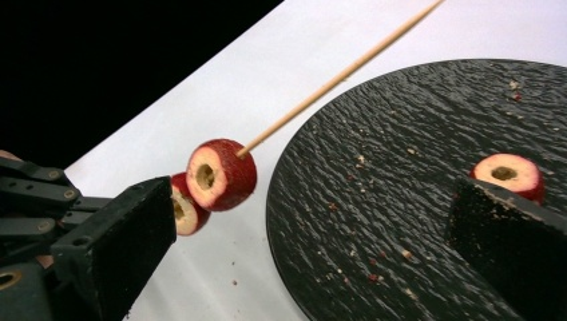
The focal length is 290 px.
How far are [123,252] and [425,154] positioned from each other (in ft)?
0.59

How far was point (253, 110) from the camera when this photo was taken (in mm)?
326

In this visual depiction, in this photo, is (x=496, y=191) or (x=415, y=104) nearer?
(x=496, y=191)

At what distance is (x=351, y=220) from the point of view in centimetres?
17.8

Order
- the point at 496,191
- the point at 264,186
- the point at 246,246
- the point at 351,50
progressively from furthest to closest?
the point at 351,50 > the point at 264,186 > the point at 246,246 > the point at 496,191

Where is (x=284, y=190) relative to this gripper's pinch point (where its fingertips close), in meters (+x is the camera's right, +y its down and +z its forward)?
(-0.008, 0.014, 0.090)

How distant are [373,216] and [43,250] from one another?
182mm

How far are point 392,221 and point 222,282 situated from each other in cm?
11.9

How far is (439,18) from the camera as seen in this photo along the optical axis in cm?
29.8

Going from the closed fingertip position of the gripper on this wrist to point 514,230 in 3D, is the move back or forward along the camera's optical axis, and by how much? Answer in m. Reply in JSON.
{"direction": "back", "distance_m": 0.044}

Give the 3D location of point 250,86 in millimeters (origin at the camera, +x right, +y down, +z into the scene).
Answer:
(-40, -93, 364)

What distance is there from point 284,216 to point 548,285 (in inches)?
5.48

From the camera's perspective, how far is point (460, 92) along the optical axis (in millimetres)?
201

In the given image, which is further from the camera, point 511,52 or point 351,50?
point 351,50

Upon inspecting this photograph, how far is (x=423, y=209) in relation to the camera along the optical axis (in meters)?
0.17

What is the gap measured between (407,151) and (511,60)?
9.2 centimetres

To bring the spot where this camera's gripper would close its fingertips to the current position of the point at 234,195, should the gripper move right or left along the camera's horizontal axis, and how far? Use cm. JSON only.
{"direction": "left", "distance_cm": 3.1}

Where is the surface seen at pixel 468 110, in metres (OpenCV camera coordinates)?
(0.124, -0.033, 0.192)

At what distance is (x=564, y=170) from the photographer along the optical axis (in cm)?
14.6

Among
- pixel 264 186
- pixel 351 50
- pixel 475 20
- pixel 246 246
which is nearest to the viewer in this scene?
pixel 246 246

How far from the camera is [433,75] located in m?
0.22

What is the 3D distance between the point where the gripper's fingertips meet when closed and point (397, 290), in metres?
0.08

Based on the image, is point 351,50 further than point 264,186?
Yes

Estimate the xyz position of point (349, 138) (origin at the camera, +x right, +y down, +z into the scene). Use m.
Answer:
(0.050, -0.016, 0.219)

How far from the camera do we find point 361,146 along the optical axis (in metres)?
0.21

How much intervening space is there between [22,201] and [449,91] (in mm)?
276

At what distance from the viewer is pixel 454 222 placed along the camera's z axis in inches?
3.49
